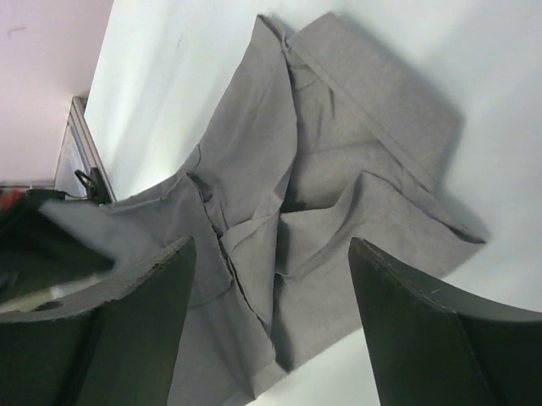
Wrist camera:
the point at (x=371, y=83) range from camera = 259 millimetres
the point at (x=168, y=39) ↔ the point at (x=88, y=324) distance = 485 millimetres
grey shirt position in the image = (x=339, y=169)
